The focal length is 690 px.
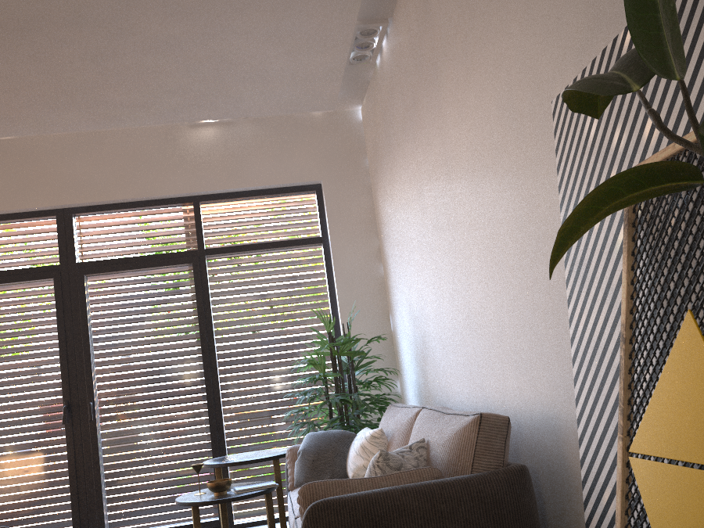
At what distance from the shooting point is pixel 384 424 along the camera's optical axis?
4.38m

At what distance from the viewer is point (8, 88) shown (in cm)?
484

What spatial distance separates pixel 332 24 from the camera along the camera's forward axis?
181 inches

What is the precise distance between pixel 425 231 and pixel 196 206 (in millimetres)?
2483

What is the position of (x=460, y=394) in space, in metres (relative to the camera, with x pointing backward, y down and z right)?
(-4.17, 0.79, 0.65)

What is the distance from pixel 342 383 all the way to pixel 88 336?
2.27m

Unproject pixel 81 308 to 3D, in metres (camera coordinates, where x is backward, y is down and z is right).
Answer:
(-5.90, 0.38, -2.32)

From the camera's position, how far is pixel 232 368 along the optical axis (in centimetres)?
604

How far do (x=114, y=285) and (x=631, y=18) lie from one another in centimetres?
576

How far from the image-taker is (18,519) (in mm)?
5615

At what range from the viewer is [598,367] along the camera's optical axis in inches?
86.6

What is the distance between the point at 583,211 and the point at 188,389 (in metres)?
5.51

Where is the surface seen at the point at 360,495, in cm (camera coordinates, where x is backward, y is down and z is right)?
(-260, 88, 3)

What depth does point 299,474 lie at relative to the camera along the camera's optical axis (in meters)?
4.29

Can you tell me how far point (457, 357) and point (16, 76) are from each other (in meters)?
3.47

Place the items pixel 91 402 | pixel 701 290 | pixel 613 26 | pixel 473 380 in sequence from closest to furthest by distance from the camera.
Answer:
pixel 701 290, pixel 613 26, pixel 473 380, pixel 91 402

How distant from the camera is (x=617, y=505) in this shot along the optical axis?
5.95 feet

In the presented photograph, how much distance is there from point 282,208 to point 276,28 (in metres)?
2.08

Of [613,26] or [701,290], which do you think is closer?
[701,290]

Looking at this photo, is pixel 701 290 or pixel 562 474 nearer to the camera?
pixel 701 290

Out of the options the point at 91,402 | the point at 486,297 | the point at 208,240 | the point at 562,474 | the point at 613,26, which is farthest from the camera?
the point at 208,240

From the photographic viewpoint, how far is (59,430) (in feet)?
19.0
